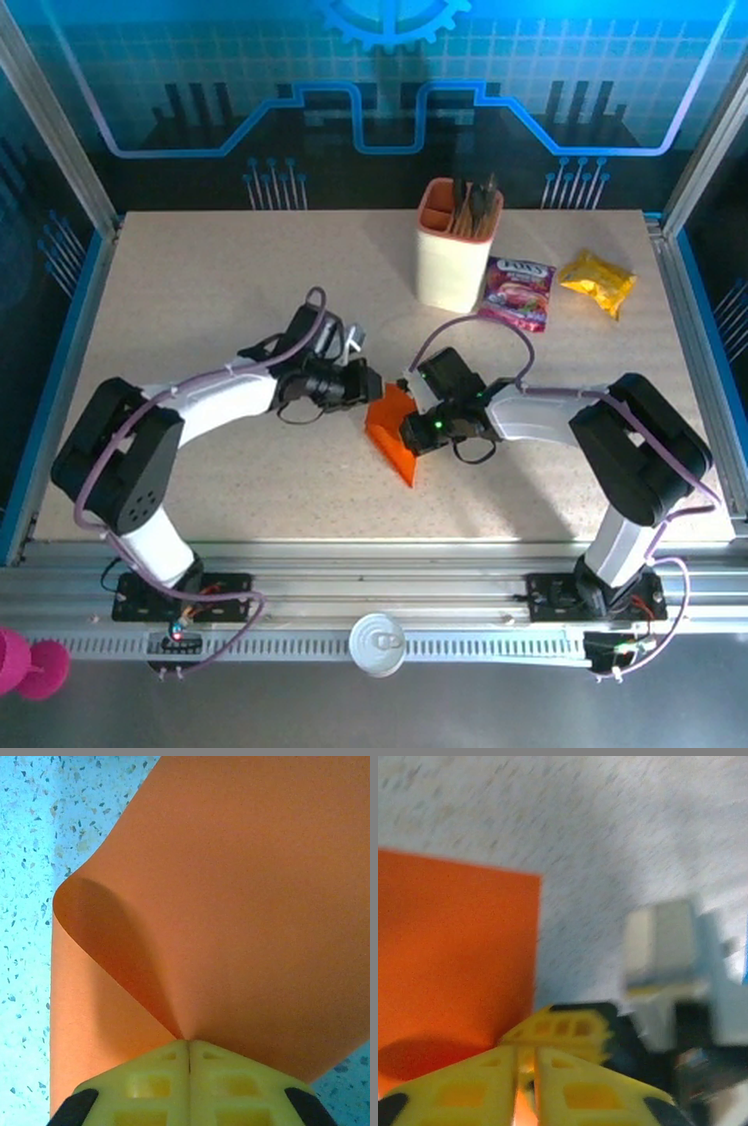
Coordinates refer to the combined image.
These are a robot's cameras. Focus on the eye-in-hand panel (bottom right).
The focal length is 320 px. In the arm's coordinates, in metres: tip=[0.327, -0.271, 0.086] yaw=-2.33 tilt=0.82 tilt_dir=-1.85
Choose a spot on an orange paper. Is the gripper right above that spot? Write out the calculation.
Orange paper: pixel (441, 948)
Going straight down, the gripper lands at: (418, 1007)
Error right in the picture ≈ 0.013 m
Error up in the picture ≈ 0.026 m
Picture right, in the arm's axes = (cos(yaw), sin(yaw)) = (cos(-2.33), sin(-2.33)) = (-0.688, -0.725)
Picture up, in the arm's axes = (-sin(yaw), cos(yaw)) = (0.725, -0.688)
Move = error right · picture right + error up · picture up = 0.013 · (-0.688, -0.725) + 0.026 · (0.725, -0.688) = (0.010, -0.027) m
Target = tip + move = (0.327, -0.271) + (0.010, -0.027) = (0.337, -0.298) m
Distance to move = √(0.010² + (-0.027)²) = 0.029 m
Lined up (within 0.02 m)? 0.029 ≥ 0.02, so no
